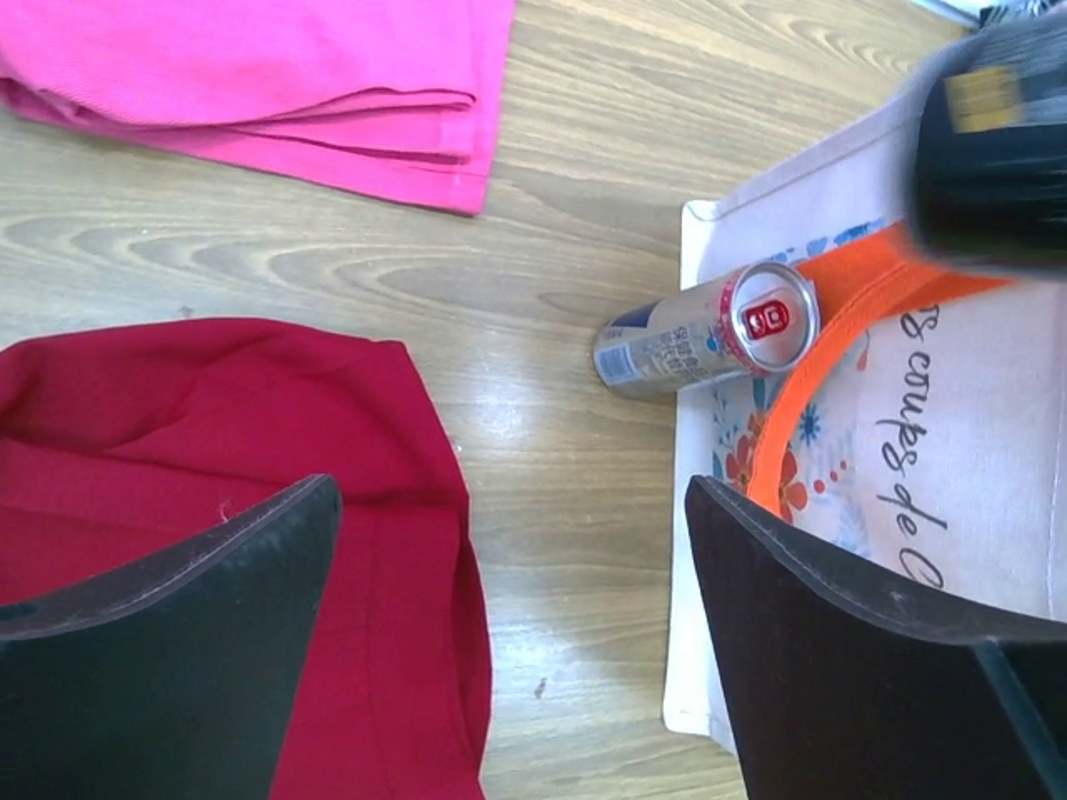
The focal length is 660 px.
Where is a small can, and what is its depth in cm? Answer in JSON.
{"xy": [742, 324], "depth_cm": 28.9}
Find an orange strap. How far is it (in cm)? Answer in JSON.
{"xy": [872, 279], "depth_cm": 27.7}
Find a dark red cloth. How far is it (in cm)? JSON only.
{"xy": [145, 432], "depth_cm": 29.3}
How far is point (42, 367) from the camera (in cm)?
26.9
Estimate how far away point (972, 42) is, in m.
0.14
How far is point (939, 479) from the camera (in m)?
0.24
